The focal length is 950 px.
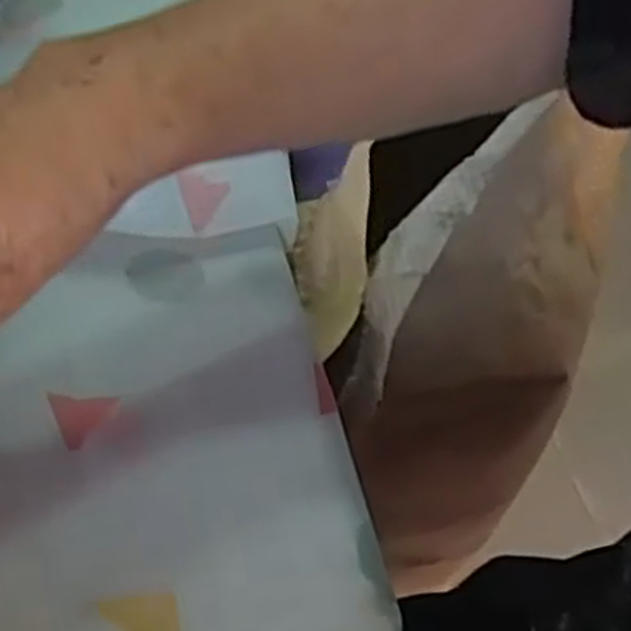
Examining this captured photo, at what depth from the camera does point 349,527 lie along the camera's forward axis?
0.337 m

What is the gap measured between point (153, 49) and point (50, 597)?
173 millimetres

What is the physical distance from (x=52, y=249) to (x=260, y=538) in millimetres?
128

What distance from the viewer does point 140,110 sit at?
0.263m

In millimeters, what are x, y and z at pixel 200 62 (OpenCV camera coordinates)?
(-33, -72, 272)

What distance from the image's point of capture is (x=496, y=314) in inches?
19.83

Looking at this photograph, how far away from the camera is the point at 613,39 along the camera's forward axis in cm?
34.1

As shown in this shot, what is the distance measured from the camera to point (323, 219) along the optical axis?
46.3 cm

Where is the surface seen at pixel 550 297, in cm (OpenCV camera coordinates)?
(12.0, -0.8, 52.7)

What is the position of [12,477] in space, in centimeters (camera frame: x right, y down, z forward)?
(-10.6, 5.7, 32.1)

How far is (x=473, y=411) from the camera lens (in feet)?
1.932

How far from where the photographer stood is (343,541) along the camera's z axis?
0.333 meters

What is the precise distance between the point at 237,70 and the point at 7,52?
0.739 feet

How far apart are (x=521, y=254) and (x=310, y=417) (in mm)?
181

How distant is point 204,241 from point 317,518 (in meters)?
0.134

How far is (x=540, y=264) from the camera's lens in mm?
511

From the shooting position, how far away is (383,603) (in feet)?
1.062
